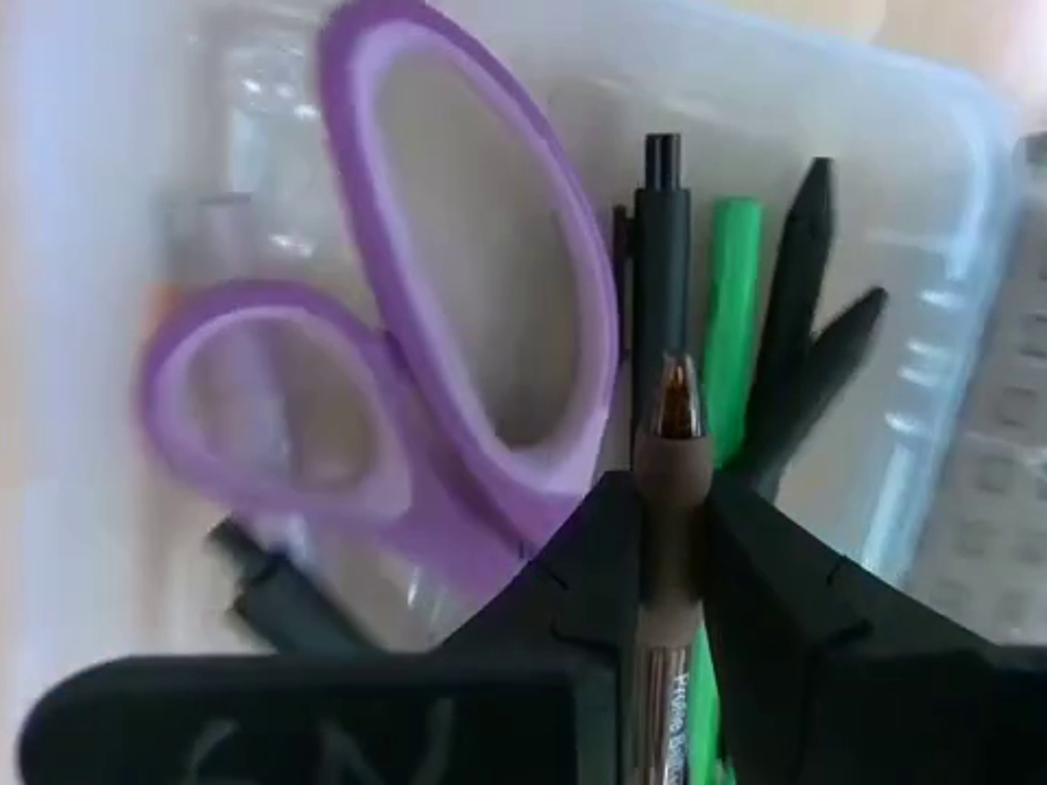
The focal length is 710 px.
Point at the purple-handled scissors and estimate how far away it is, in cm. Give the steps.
Location: (465, 500)
Edge pixels: (313, 517), (537, 110)
Span in pixels = √((537 - 313)² + (517 - 110)²) = 465 px
Real span ≈ 8.0 cm
Distance = focal length · real span / span in pixels = 710 · 8.0 / 465 = 12.2 cm
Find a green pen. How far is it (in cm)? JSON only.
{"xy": [731, 334], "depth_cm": 13.4}
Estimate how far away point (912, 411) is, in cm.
17.0
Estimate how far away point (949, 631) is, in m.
0.06
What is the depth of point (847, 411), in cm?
16.4
